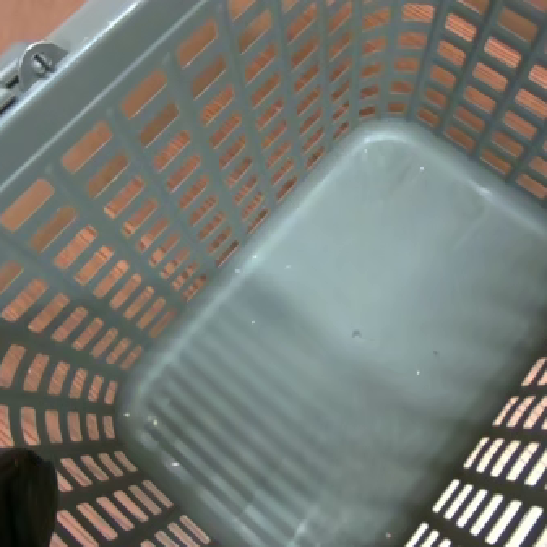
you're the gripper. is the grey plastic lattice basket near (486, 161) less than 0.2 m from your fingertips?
No

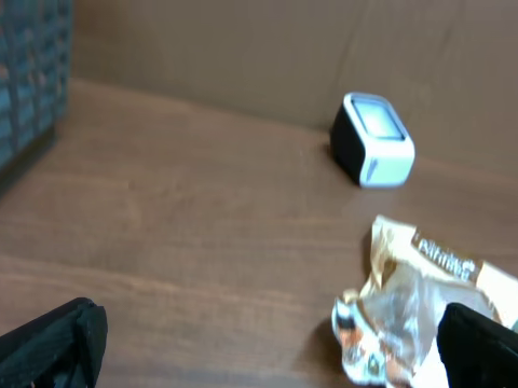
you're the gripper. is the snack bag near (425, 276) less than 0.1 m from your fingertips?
No

